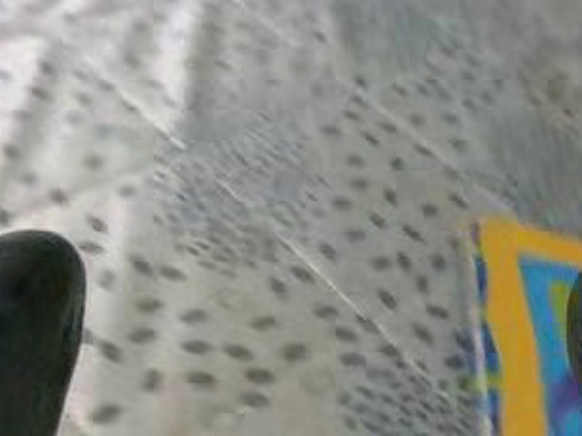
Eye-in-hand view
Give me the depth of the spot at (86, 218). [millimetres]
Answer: 275 millimetres
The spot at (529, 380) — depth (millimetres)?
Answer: 263 millimetres
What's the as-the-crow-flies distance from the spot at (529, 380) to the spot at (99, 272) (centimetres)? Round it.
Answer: 15 centimetres
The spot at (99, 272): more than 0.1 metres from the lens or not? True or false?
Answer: true
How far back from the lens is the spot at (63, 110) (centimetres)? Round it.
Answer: 31 centimetres
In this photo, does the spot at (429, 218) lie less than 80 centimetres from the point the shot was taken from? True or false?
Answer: true
